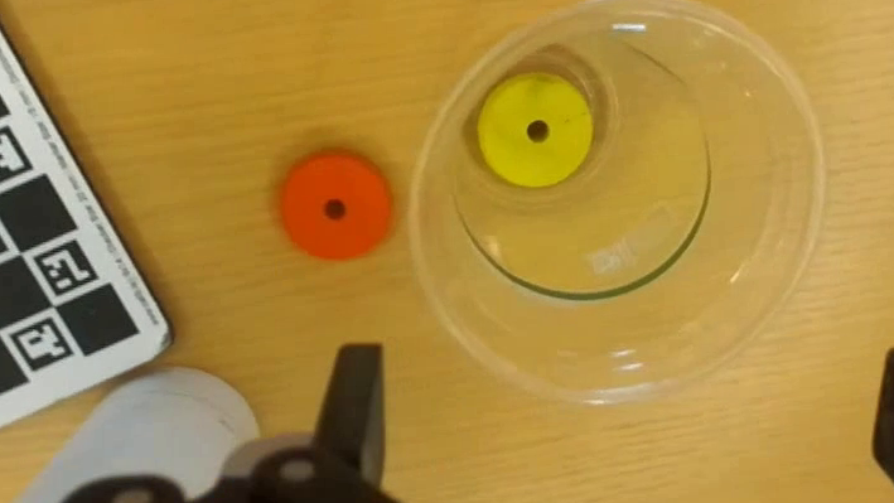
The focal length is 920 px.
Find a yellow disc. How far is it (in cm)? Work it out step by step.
Position in the image: (520, 155)
Opposite edges: (476, 129), (594, 129)
Span in pixels = 594 − 476 = 118 px
True span ≈ 3.9 cm
Depth = focal length × true span / span in pixels = 920 × 3.9 / 118 = 30.4 cm
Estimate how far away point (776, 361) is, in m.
0.349
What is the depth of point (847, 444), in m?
0.365
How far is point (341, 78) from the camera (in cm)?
29.6
